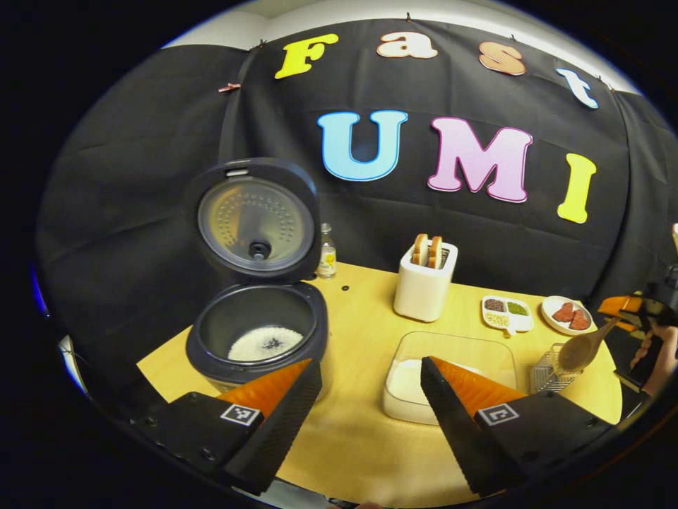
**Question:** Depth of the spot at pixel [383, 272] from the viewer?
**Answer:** 800 mm

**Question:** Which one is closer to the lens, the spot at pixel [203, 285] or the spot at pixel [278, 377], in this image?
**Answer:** The spot at pixel [278, 377]

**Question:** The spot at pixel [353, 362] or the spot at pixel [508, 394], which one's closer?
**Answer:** The spot at pixel [508, 394]

